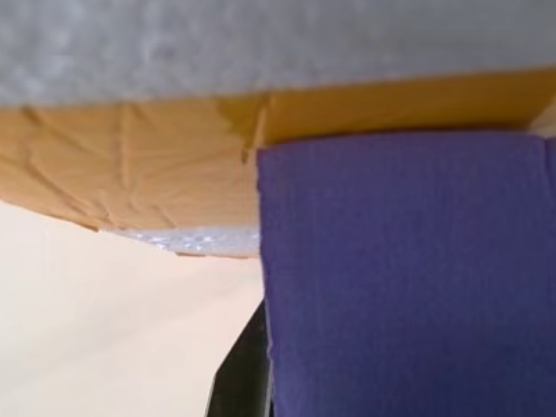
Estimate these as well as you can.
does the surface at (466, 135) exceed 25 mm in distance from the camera yes
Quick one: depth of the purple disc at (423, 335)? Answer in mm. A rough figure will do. Around 53 mm.
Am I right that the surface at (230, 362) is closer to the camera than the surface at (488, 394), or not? no
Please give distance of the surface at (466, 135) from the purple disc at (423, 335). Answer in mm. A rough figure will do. Around 20 mm, point to point.
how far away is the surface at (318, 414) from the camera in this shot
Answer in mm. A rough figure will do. Looks like 55 mm.
